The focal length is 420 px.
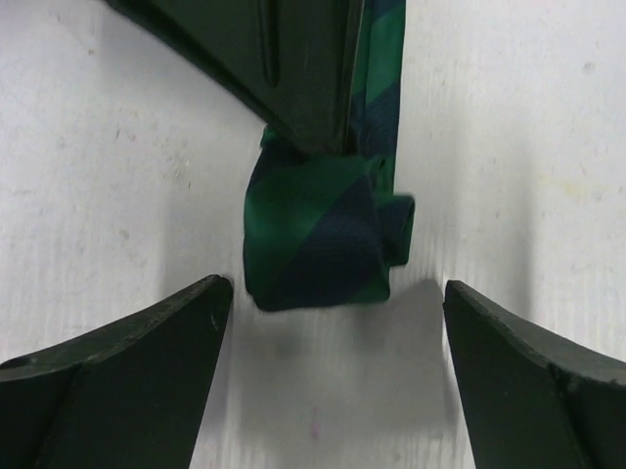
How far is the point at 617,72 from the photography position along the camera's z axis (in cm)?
16.4

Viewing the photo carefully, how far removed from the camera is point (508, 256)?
6.16 inches

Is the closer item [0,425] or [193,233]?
[0,425]

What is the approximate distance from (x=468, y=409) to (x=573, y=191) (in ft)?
0.33

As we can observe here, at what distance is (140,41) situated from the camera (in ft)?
0.55

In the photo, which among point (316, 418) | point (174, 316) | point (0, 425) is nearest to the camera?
point (0, 425)

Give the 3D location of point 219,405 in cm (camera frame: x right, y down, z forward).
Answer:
(-3.3, 6.0, 15.1)

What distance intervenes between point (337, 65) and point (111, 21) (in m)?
0.10

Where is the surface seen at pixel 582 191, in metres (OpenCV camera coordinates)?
(0.107, -0.017, 0.159)

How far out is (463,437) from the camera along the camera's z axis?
149 mm

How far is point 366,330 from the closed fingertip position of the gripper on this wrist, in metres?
0.02

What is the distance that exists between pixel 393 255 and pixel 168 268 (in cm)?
8.1

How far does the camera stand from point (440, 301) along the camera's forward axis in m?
0.15

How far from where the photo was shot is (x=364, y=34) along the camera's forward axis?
158 millimetres

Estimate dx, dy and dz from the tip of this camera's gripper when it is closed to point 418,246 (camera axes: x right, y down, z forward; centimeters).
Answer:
(3.2, -1.4, 0.8)

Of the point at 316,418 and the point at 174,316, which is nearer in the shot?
the point at 174,316

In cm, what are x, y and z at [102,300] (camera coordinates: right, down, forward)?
(-7.4, 2.4, 15.6)

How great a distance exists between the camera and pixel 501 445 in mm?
88

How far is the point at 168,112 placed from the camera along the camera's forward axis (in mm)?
163

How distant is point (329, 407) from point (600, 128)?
153 millimetres

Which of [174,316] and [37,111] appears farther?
[37,111]

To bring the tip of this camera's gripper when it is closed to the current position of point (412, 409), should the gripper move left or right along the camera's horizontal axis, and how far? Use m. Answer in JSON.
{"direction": "right", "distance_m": 0.029}

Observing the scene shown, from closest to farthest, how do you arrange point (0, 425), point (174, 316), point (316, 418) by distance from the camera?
point (0, 425) < point (174, 316) < point (316, 418)

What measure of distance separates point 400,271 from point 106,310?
0.11 meters

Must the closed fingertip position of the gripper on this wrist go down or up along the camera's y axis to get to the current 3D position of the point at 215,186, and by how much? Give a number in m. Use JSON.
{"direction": "up", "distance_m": 0.037}

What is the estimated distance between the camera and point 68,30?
167 mm

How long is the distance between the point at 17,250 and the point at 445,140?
6.39 inches
